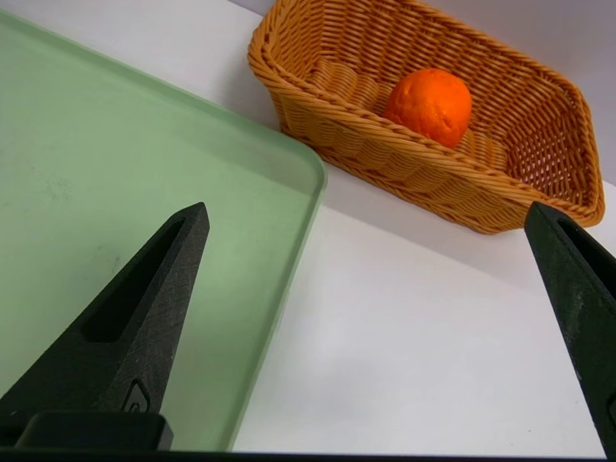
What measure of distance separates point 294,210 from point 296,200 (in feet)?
0.033

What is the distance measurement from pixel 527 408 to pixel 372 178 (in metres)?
0.217

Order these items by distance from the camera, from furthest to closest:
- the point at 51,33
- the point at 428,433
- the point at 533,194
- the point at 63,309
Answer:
1. the point at 51,33
2. the point at 533,194
3. the point at 428,433
4. the point at 63,309

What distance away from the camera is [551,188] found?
0.353m

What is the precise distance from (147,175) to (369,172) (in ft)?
0.579

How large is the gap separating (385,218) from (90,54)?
0.901ft

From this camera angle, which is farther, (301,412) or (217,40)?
(217,40)

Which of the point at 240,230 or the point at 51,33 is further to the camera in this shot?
the point at 51,33

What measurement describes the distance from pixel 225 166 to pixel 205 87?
90 mm

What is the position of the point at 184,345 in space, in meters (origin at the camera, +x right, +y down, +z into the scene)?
(-0.075, 0.070, 0.255)

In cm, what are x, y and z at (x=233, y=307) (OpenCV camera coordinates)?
(-4.9, 5.0, 27.6)

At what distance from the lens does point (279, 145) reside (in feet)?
1.161

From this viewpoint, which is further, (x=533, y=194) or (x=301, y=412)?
(x=533, y=194)

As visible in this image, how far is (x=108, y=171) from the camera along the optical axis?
0.991ft

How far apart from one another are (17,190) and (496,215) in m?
0.347

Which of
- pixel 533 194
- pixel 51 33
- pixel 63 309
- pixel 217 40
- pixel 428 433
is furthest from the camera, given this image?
pixel 217 40

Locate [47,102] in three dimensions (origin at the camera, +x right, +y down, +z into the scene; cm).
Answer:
(-19.3, -9.5, 31.7)

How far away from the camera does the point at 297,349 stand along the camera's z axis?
0.275 m

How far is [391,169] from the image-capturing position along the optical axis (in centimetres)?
33.4

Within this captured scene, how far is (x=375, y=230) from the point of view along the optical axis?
0.344 m

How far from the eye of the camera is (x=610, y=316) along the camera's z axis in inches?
3.02

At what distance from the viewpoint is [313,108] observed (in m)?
0.278

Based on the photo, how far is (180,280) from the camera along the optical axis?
10.0cm
